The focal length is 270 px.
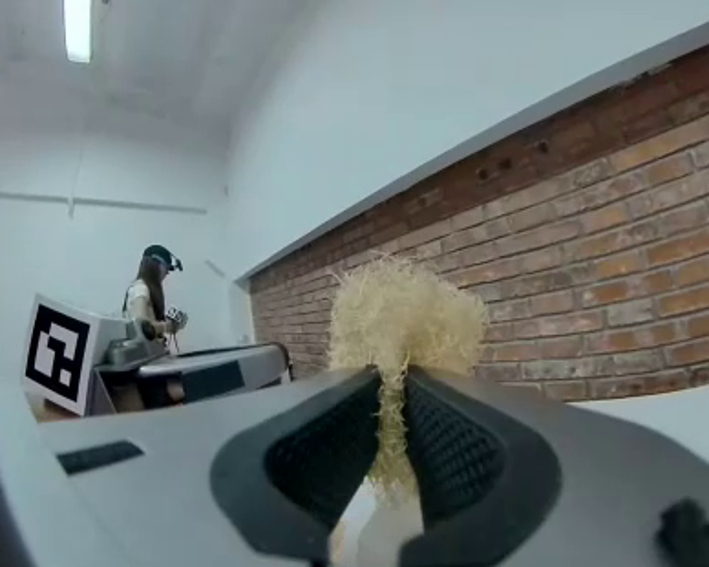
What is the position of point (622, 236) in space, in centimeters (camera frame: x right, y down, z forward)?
(62.7, -8.4, 46.8)

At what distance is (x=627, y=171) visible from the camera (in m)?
0.43

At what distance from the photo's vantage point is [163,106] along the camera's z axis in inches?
89.75

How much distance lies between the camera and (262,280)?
232.7cm

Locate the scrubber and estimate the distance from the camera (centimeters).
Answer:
[401, 310], 10.8 centimeters

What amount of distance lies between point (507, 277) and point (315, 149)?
3.557 ft

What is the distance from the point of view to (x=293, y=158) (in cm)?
148.1

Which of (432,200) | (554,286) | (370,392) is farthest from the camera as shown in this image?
(432,200)

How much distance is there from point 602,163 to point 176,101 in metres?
3.42

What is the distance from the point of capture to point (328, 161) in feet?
3.92

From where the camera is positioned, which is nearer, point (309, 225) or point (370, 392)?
point (370, 392)

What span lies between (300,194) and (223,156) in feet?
6.41

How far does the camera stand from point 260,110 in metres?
1.98

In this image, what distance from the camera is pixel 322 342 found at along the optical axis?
62.11 inches

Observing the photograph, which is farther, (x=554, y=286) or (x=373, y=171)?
(x=373, y=171)

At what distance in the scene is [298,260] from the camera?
176.6 cm

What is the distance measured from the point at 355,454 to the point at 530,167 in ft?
2.66

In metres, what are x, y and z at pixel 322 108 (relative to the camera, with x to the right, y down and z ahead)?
(-0.183, -0.874, 1.224)
